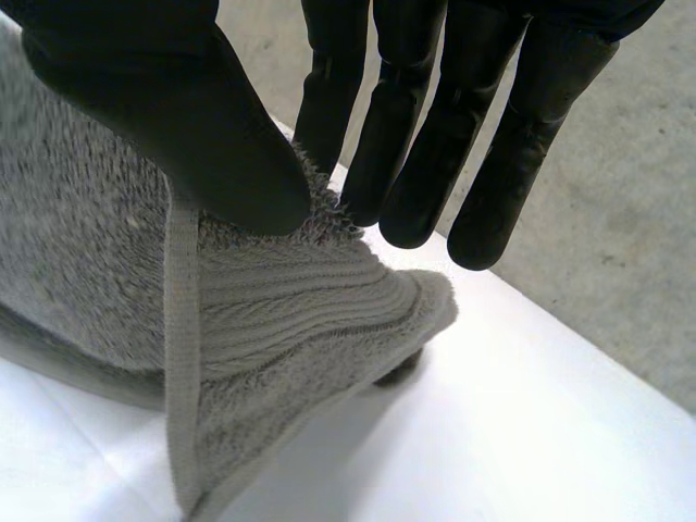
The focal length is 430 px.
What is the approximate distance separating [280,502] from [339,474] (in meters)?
0.05

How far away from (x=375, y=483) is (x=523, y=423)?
6.91 inches

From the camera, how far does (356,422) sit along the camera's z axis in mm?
334

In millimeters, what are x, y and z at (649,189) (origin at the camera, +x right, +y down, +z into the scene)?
(371, -82, 515)

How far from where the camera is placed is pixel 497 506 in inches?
12.45

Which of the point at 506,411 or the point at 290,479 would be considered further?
the point at 506,411

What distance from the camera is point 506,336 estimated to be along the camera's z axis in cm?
50.6

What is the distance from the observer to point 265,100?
0.75 meters

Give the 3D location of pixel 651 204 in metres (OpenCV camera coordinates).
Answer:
(0.376, -0.064, 0.518)

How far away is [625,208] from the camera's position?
1.745 feet

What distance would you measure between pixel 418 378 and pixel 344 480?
128 millimetres

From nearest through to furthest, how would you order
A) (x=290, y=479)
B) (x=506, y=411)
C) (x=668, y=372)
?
(x=290, y=479) → (x=506, y=411) → (x=668, y=372)

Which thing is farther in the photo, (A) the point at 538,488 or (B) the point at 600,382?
(B) the point at 600,382

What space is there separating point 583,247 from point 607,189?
0.261 feet

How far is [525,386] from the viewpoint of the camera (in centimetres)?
44.6

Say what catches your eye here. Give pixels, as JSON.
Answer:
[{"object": "towel", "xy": [272, 315]}]

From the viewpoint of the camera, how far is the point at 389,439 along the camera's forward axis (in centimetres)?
33.2

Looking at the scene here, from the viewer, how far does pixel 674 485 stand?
1.372ft
